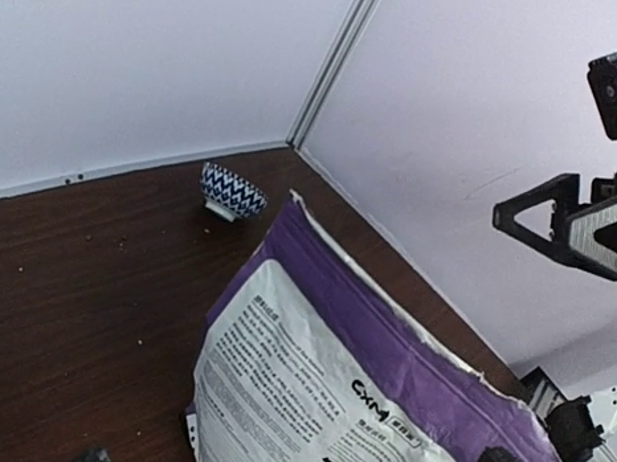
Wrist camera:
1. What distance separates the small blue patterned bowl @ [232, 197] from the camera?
Looks like 63.2 centimeters.
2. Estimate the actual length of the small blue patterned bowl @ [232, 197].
I'd guess 9.8 centimeters.
